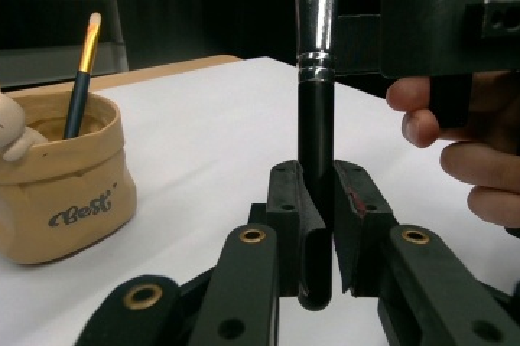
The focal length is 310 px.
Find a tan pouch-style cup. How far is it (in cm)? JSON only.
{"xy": [58, 199], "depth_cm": 16.4}
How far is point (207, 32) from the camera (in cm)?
142.2
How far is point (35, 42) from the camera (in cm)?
135.1
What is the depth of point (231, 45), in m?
1.416
